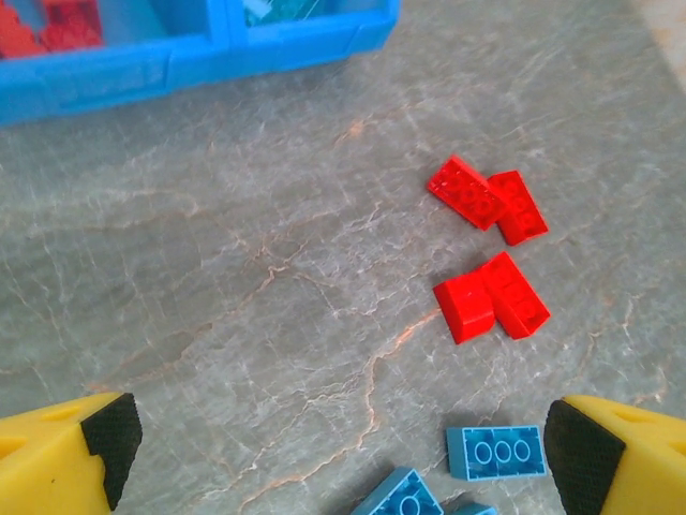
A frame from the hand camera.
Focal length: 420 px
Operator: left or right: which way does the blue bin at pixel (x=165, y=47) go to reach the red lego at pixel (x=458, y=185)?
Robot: right
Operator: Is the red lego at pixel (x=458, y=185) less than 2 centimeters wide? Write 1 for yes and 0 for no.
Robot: 0
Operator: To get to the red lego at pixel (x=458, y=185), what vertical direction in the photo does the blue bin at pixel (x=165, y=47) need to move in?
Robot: down
